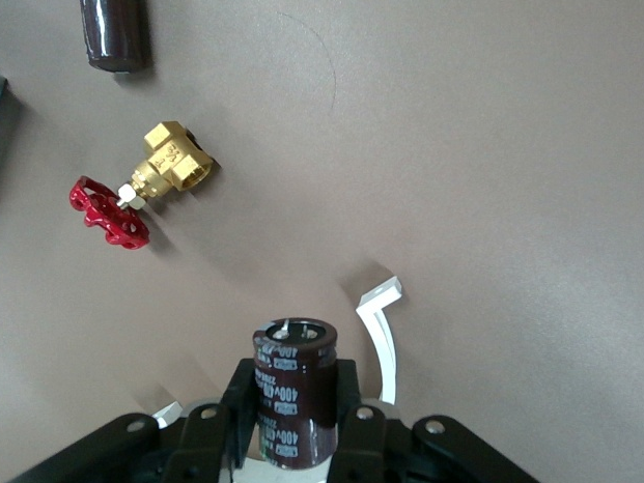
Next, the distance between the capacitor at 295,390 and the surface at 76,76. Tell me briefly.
~24.9 cm
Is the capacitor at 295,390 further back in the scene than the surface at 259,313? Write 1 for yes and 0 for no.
0
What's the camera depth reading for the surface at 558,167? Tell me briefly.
It's about 21.7 cm away.
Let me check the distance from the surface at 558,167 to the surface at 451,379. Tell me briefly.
Approximately 13.7 cm.
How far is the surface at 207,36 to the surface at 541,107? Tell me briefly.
I get 19.4 cm.
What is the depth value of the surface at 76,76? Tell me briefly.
The surface at 76,76 sits about 25.7 cm away.
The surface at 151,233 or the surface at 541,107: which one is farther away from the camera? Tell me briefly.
The farther one is the surface at 151,233.
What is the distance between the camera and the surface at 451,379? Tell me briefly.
The depth is 24.5 cm.
